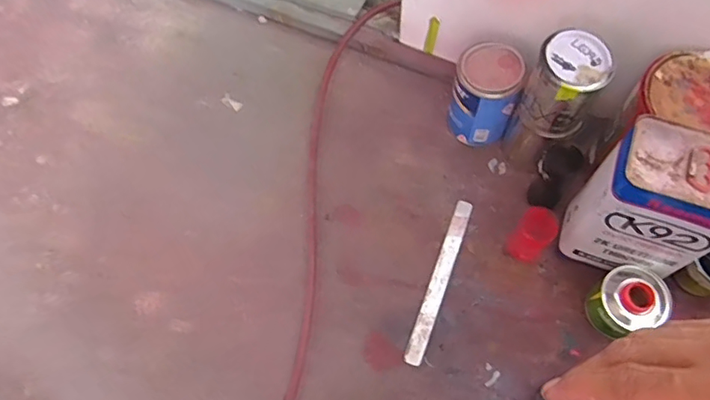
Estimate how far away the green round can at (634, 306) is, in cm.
75.3
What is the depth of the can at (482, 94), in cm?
82.3
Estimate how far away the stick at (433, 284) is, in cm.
79.4
